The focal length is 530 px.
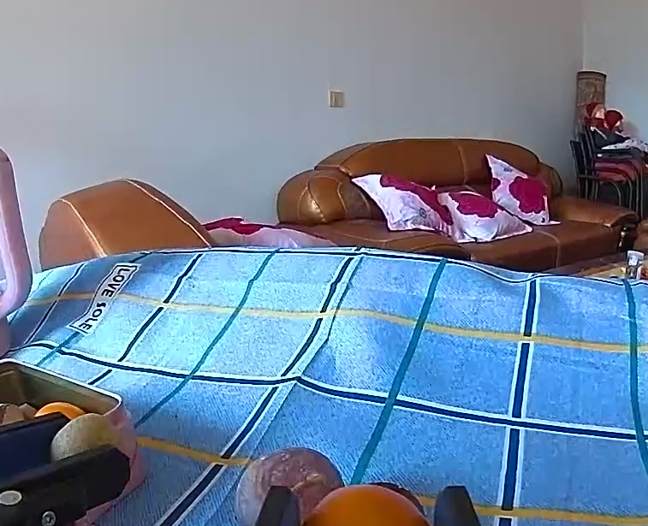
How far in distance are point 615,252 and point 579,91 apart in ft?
6.118

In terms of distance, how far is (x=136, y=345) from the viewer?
1.380 ft

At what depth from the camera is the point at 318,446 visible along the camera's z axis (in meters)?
0.276

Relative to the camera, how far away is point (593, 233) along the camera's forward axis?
9.075ft

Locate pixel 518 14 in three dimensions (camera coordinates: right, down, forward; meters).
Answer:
(1.396, -1.956, 3.487)

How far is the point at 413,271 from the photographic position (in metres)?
0.422

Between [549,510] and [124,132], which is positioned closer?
[549,510]

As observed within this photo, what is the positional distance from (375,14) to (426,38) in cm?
41.1

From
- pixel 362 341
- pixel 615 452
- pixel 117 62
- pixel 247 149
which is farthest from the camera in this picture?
pixel 247 149

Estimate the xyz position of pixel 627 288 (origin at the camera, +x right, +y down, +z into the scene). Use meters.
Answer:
(0.233, 0.011, 0.359)

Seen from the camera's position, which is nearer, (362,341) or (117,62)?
(362,341)

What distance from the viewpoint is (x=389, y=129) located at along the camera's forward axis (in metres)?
3.054

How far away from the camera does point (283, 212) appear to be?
2.657 metres

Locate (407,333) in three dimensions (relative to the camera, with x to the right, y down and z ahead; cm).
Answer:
(5.9, 5.0, 36.6)

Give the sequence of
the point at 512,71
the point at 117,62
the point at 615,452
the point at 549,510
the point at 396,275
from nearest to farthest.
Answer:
the point at 549,510
the point at 615,452
the point at 396,275
the point at 117,62
the point at 512,71

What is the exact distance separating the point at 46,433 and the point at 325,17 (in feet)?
9.584

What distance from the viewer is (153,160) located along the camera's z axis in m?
2.358

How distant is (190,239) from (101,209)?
0.954ft

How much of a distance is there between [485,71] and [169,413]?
141.96 inches

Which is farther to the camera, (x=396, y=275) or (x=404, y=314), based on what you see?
(x=396, y=275)

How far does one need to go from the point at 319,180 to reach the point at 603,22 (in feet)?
10.319

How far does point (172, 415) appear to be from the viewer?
326 millimetres

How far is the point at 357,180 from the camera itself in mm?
2561
